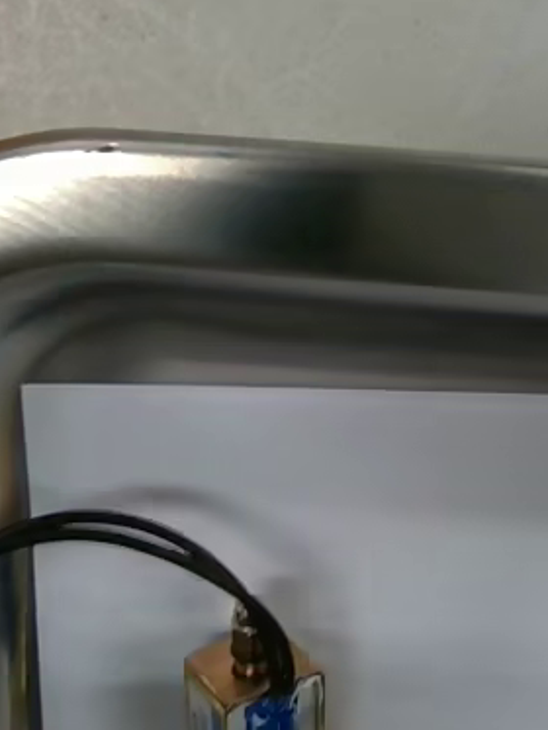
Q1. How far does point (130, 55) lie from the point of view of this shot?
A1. Somewhere near 99 millimetres.

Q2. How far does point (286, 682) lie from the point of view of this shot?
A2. Somewhere near 101 millimetres.

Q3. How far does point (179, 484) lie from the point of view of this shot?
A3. Somewhere near 109 millimetres.

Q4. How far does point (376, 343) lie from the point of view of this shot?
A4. Somewhere near 105 millimetres.

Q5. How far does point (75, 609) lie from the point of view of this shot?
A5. Somewhere near 112 millimetres.

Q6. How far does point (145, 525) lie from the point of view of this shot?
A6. Somewhere near 108 millimetres.

